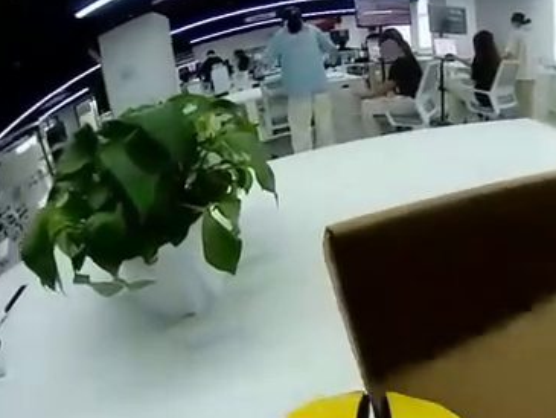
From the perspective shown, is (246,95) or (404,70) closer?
(404,70)

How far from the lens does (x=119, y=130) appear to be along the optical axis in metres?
0.299

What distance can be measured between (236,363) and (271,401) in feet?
0.235

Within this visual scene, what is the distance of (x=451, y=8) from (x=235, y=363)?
383.3 cm

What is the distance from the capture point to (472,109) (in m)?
2.499

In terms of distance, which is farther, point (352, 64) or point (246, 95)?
point (352, 64)

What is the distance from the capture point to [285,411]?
27.6 cm

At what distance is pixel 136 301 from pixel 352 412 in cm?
52.3

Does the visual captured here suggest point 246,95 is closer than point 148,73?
Yes

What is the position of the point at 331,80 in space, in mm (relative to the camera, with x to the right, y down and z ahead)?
(424, -1187, 2768)

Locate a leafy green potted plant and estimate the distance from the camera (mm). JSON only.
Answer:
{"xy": [148, 191], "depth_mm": 282}

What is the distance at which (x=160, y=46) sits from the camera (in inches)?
190.07

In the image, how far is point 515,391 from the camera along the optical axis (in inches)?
4.44

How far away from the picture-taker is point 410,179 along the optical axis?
0.641m

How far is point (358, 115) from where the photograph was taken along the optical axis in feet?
9.189

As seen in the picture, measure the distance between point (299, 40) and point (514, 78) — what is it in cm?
198.1

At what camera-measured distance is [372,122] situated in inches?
103.72

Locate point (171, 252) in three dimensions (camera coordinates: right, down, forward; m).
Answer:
(-0.134, 0.049, 0.380)
